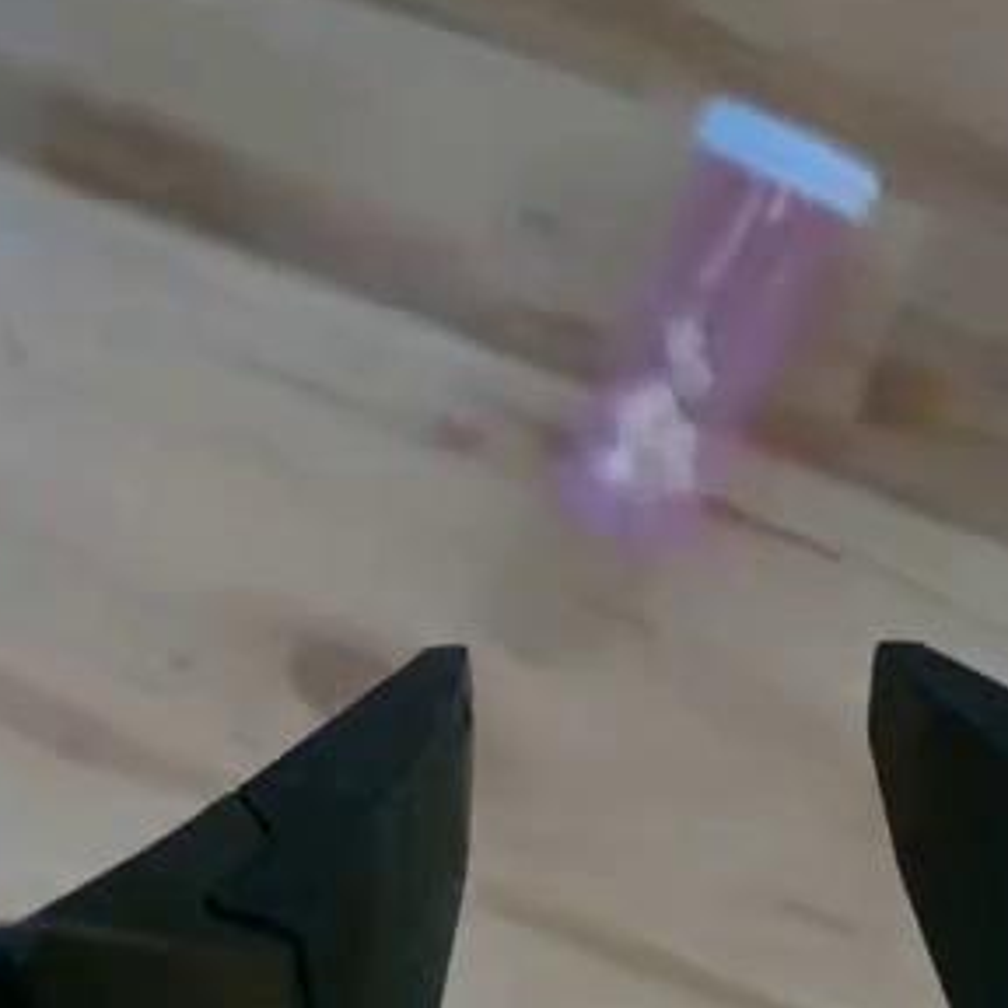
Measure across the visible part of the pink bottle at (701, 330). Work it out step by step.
Physical size ≈ 6.9 cm
Opposite edges: (602, 530), (802, 130)
Size in pixels = √((802 - 602)² + (530 - 130)²) = 447 px
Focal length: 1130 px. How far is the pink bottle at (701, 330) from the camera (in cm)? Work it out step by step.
Depth = focal length × physical size / size in pixels = 1130 × 6.9 / 447 = 17.4 cm
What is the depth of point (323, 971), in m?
0.062
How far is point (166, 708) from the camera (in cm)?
20.1
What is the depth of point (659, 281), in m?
0.176
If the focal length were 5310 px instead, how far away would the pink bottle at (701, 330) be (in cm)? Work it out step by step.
Depth = focal length × physical size / size in pixels = 5310 × 6.9 / 447 = 82.0 cm
